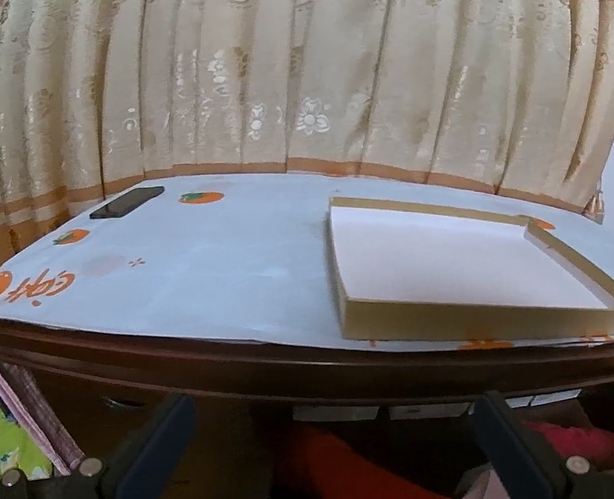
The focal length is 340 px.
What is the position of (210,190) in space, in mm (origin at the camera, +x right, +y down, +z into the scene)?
(-174, -110, 580)

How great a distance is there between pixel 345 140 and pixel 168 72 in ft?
1.385

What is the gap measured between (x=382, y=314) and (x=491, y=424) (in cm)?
11.6

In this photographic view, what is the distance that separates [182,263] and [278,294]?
0.369ft

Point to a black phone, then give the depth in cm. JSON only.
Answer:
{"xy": [127, 202], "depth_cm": 51.7}

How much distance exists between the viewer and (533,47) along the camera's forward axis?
54.7 centimetres

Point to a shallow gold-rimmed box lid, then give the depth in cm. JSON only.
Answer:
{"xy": [452, 265], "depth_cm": 31.8}

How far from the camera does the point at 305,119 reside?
675 millimetres

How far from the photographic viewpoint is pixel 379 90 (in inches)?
25.06

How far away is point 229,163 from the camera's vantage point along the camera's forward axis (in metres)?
0.720

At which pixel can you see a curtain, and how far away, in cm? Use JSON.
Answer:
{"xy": [288, 63], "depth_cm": 61.9}

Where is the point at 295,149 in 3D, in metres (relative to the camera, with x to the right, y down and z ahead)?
(-0.027, -0.218, 0.708)

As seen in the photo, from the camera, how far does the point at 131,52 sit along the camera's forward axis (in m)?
0.574

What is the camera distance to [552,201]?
71.2 cm

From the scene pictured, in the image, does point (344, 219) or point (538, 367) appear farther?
point (344, 219)

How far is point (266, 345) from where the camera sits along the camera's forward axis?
204mm

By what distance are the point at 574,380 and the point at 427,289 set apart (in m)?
0.161

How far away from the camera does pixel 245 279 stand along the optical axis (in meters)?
0.279

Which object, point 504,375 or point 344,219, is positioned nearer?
point 504,375

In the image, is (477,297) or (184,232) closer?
(477,297)

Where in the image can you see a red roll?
(376, 483)
